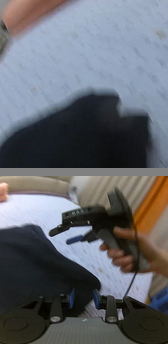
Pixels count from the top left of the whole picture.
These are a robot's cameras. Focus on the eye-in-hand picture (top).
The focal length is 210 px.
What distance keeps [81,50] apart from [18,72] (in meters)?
0.311

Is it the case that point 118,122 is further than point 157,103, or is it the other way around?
point 157,103

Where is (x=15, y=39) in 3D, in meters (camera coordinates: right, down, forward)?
(-0.400, -0.272, 1.195)

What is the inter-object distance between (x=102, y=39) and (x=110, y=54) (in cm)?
9.0

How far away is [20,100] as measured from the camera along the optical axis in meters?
0.597

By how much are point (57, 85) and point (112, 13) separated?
0.291 meters

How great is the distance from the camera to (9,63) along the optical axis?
3.070ft

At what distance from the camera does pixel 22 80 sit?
2.266ft

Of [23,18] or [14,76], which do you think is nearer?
[14,76]

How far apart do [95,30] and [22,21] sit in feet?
2.326

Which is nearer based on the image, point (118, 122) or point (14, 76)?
point (118, 122)

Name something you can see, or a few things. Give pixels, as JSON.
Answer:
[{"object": "navy garment", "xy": [79, 148]}]

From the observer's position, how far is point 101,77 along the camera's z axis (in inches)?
17.05

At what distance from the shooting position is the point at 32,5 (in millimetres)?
1098

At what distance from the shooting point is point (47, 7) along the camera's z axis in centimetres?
108.3

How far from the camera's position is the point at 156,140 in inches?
10.33

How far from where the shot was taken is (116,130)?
0.708ft

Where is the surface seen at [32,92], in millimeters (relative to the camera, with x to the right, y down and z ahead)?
(-141, 20, 578)
